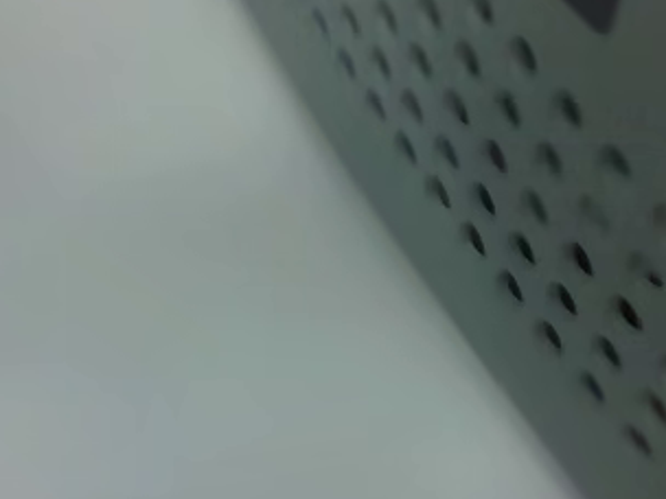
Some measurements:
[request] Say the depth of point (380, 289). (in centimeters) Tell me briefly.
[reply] Estimated at 25.3cm.
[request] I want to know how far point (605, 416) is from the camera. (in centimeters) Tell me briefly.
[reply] 19.9cm, roughly.
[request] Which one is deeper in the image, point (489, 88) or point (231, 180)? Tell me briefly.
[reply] Point (231, 180), I'd say.
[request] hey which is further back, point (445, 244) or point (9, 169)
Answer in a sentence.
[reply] Point (9, 169) lies farther out.
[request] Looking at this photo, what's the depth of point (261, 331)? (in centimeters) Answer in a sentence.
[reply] The depth is 24.7cm.
